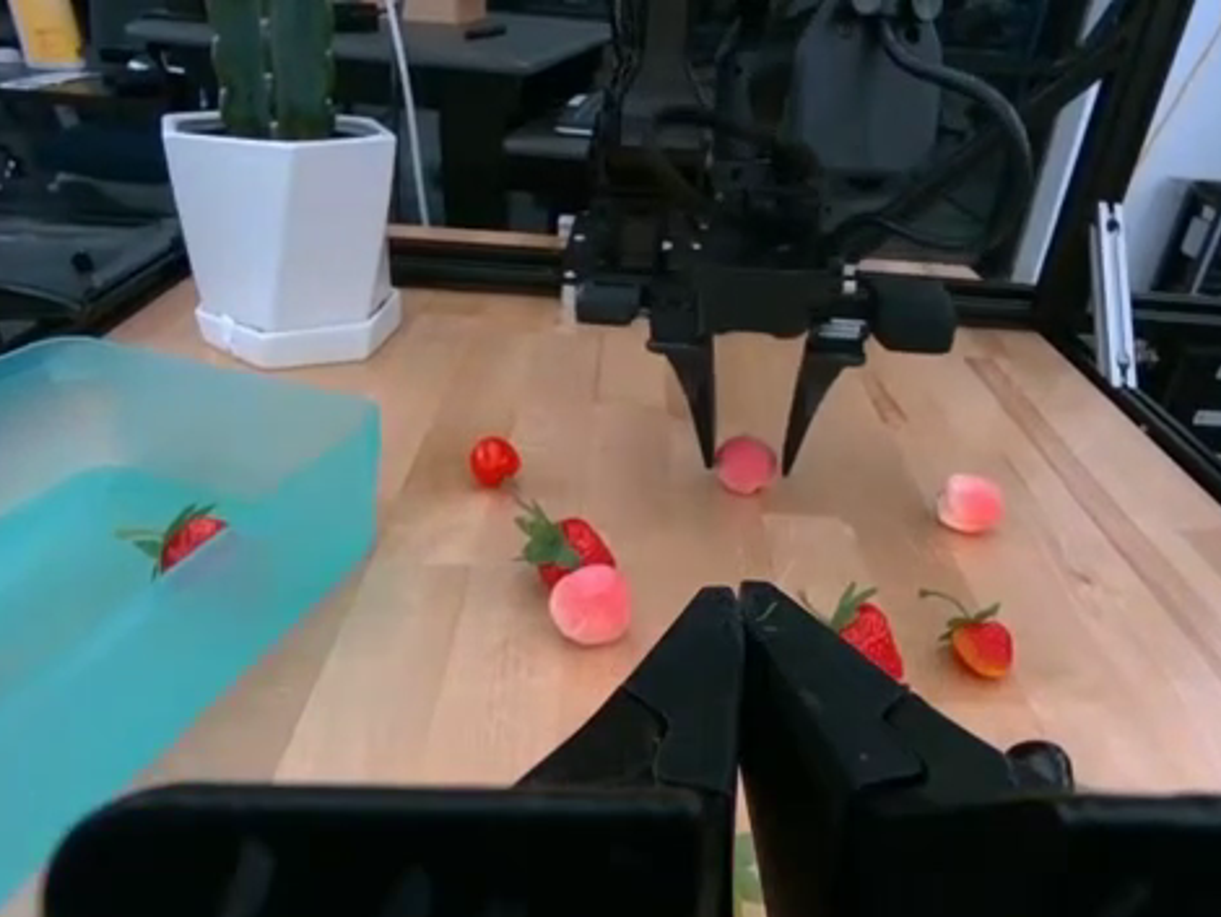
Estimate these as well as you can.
Question: Does the white plant pot at column 284, row 203 fit in 8 cm of space side to side?
A: No B: Yes
Answer: A

Question: Please tell me the depth of the white plant pot at column 284, row 203 as seen from the camera.
A: 25.1 cm B: 48.9 cm
Answer: B

Question: Any idea how wide the pink berry at column 591, row 593 is?
A: 3.3 cm B: 6.7 cm C: 1.7 cm
Answer: A

